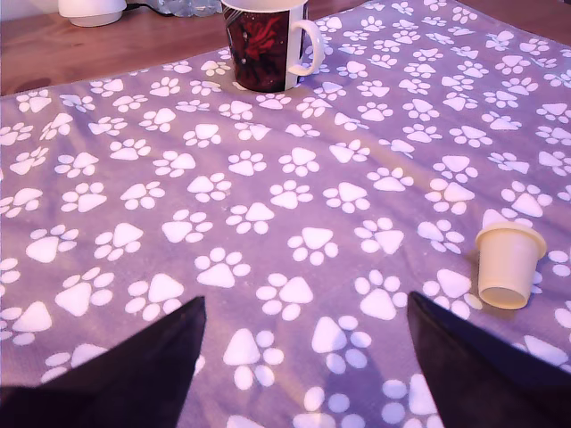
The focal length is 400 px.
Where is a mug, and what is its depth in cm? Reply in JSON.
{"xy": [266, 30], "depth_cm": 36.4}
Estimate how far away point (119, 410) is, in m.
0.084
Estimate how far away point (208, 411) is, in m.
0.195
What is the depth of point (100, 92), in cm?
40.9
